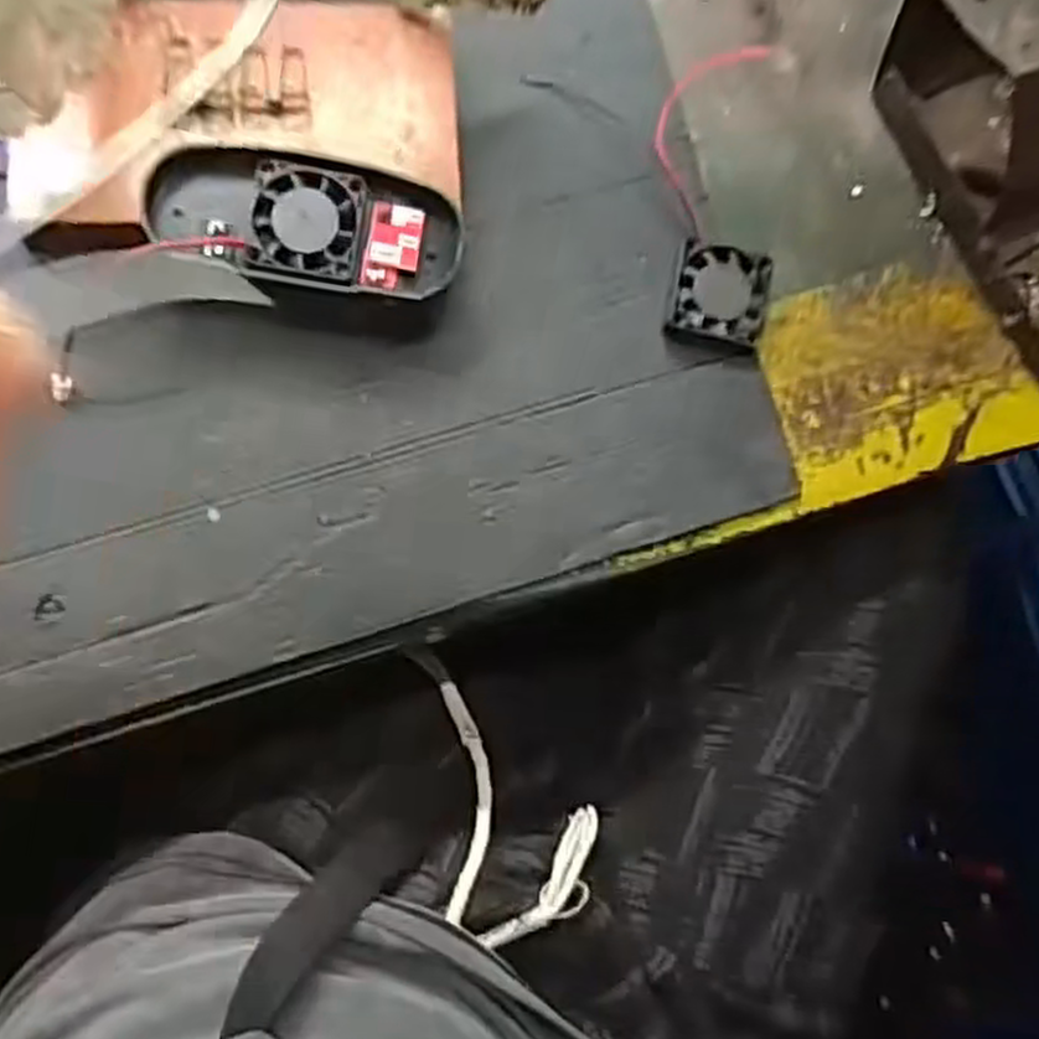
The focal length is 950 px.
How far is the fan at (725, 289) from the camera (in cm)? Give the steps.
Opposite edges: (731, 244), (708, 346)
Actual span ≈ 4.3 cm
Span in pixels = √((731 − 708)² + (346 − 244)²) = 105 px
Distance from the camera = focal length × actual span ÷ span in pixels = 950 × 4.3 ÷ 105 = 38.9 cm
